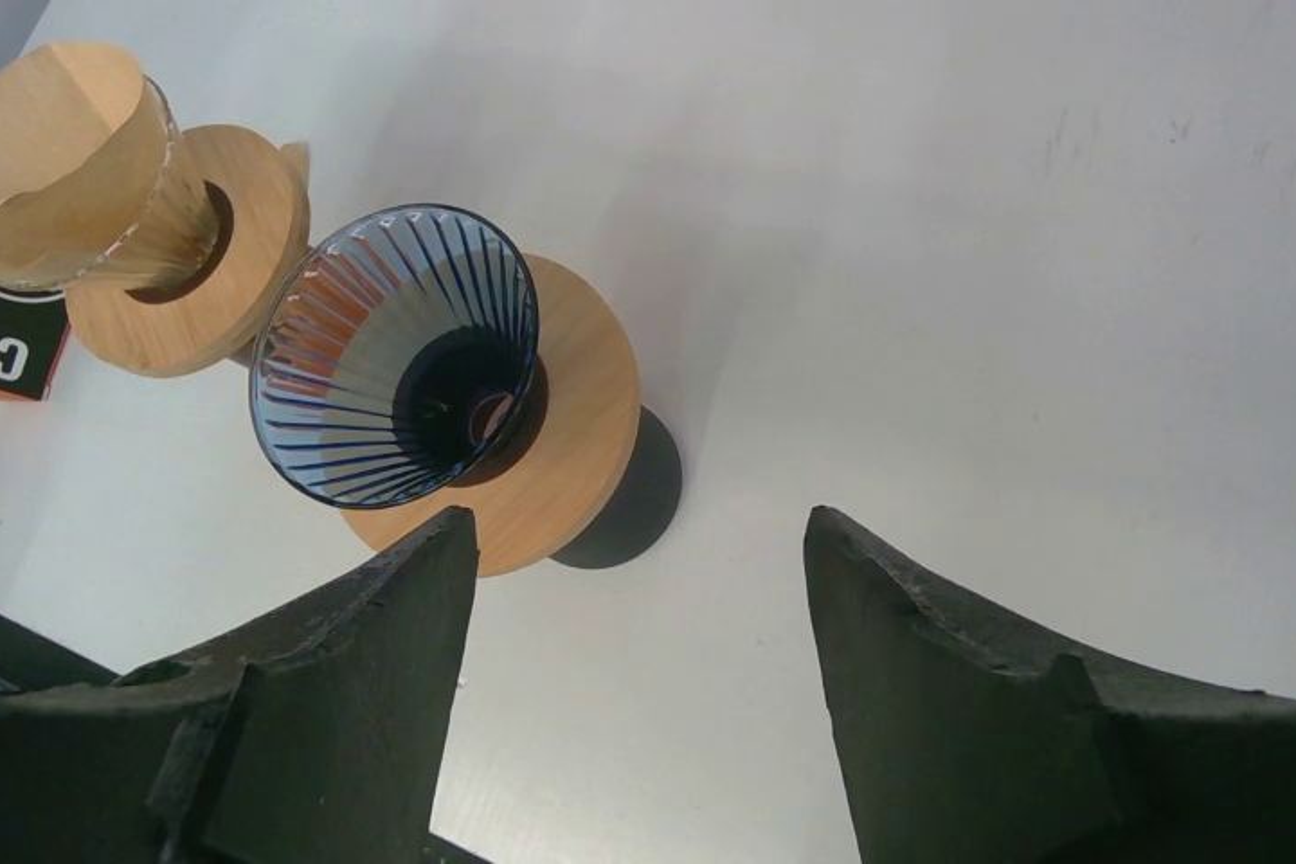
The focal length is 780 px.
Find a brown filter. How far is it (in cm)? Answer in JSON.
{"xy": [51, 153], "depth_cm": 27.5}
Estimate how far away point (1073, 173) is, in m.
0.389
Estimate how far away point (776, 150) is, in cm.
43.7
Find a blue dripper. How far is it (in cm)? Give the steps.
Position in the image: (348, 378)
Endpoints: (394, 209), (394, 504)
Size in pixels = 504 - 209 = 295 px
Real size: about 9.2 cm
Distance from the camera = focal length * real size / size in pixels = 780 * 9.2 / 295 = 24.3 cm
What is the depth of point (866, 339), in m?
0.393
